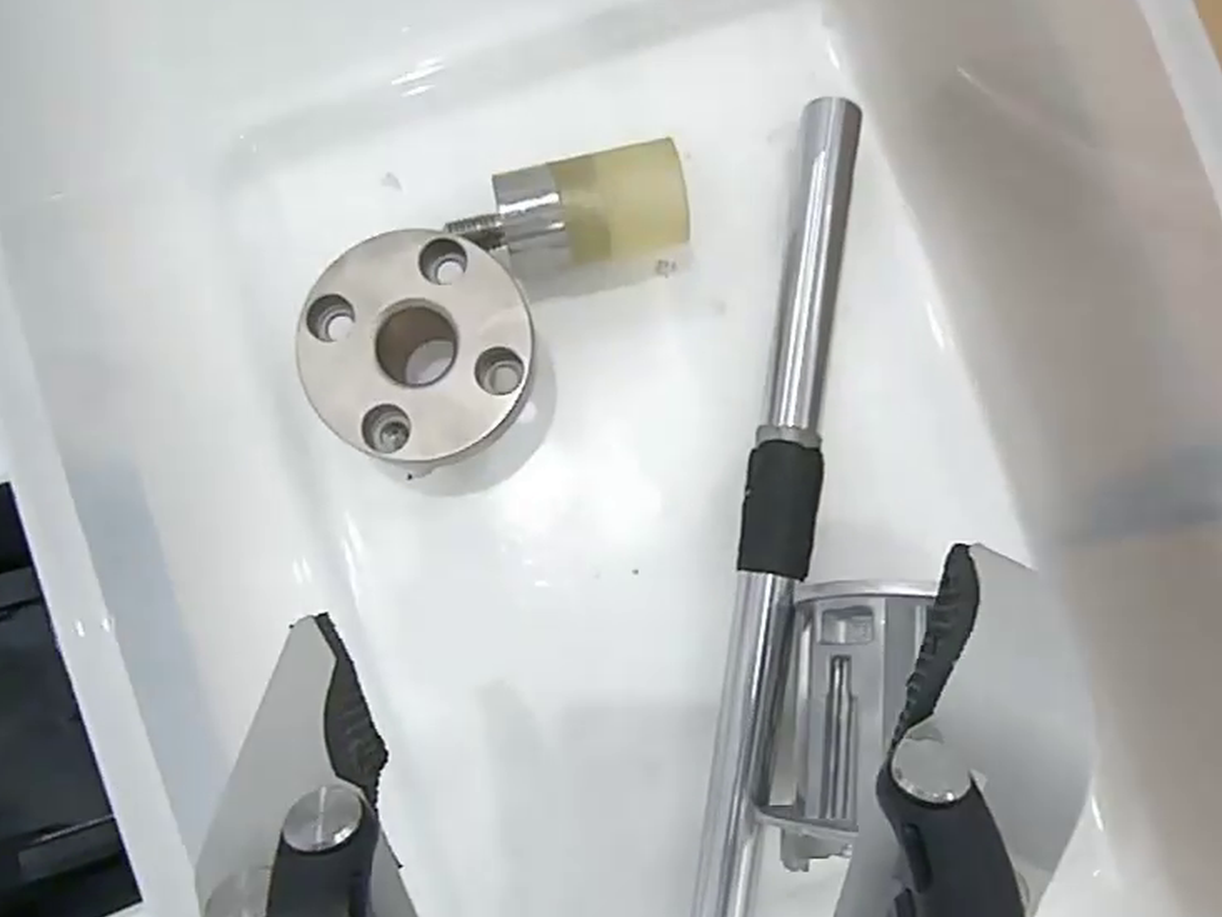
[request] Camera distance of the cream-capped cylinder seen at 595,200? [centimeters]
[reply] about 19.4 centimeters
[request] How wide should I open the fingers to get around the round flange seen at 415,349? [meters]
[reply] about 0.056 meters
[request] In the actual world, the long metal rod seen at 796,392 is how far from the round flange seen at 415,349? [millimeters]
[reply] about 95 millimeters
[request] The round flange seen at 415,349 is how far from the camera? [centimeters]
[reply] about 19.5 centimeters
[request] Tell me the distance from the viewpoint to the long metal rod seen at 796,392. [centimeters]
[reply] about 20.9 centimeters
